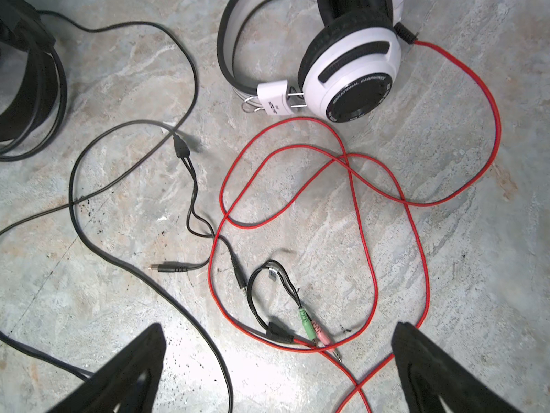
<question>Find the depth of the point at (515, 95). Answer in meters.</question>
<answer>0.268</answer>
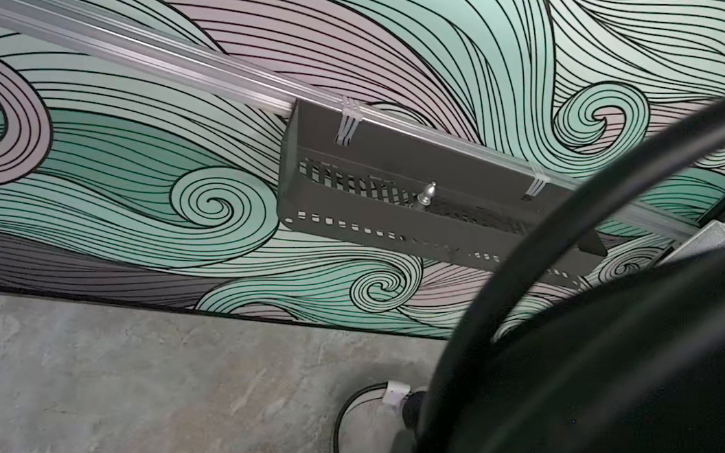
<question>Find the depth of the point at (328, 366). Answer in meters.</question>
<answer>0.767</answer>
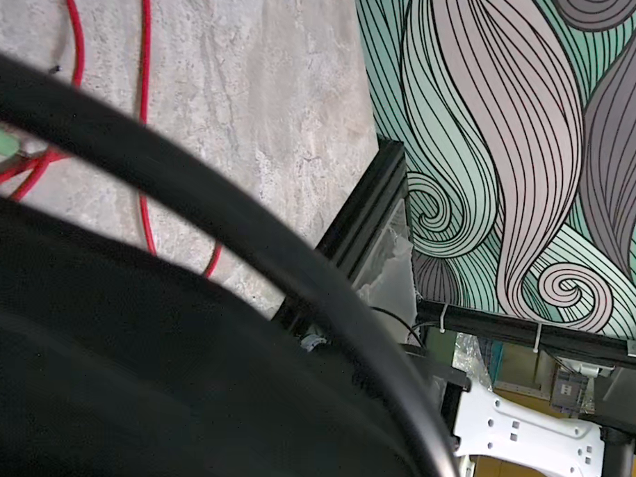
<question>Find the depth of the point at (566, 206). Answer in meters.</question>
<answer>0.557</answer>
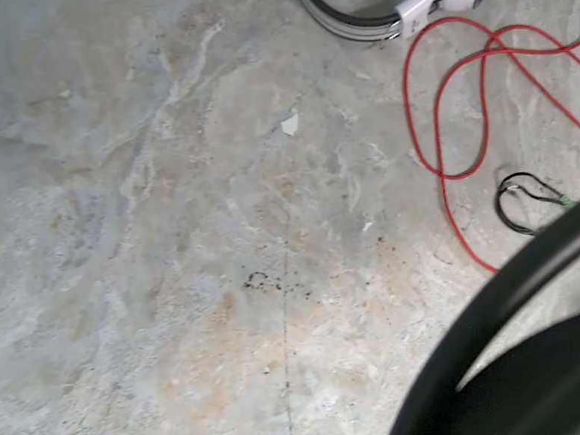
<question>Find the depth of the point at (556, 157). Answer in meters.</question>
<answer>0.478</answer>
